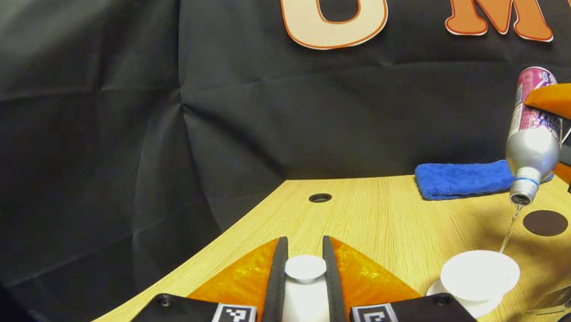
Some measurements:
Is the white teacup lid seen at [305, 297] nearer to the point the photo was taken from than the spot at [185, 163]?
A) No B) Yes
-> B
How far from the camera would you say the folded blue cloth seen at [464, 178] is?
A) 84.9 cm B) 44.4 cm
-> B
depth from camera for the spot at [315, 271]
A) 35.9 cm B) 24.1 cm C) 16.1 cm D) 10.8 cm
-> D
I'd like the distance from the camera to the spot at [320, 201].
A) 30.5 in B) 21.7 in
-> B
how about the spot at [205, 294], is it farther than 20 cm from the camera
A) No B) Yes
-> A
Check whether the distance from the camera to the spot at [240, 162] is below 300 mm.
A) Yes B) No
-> B
